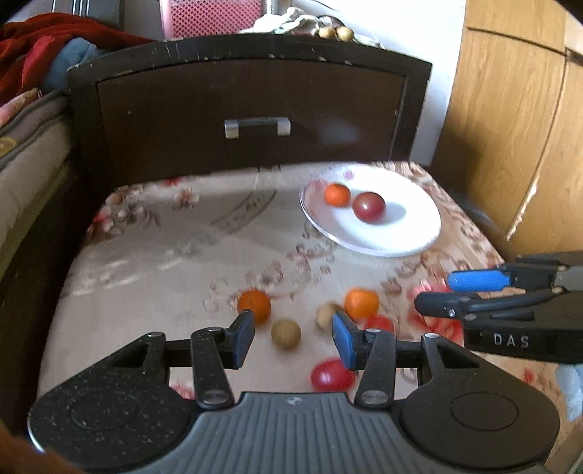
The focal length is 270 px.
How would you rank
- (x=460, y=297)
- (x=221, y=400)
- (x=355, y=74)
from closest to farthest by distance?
1. (x=221, y=400)
2. (x=460, y=297)
3. (x=355, y=74)

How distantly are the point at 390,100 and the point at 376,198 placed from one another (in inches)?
7.42

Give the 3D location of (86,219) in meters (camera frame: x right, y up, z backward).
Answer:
(-0.310, 0.050, -0.318)

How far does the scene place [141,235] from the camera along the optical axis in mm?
307

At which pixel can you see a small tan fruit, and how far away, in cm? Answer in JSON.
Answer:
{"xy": [286, 334], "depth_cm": 21.7}

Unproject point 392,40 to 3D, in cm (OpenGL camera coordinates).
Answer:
(30.6, 65.1, -60.0)

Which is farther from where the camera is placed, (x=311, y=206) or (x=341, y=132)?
(x=341, y=132)

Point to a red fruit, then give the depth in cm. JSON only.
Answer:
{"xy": [332, 376], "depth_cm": 18.5}

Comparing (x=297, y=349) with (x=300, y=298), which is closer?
(x=297, y=349)

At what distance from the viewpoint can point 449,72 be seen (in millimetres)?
686

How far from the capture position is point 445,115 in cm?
79.9

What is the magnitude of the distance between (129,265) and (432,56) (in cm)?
101.3

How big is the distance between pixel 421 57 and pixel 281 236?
824 mm

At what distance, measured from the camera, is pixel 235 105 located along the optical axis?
0.33 metres

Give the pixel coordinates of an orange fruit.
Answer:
(255, 305)

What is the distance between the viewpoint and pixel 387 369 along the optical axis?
2.87 inches

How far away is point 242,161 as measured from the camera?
1.267 ft

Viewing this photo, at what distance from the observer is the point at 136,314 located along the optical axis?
9.10 inches

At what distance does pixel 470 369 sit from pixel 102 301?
0.31 m

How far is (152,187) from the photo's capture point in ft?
1.19
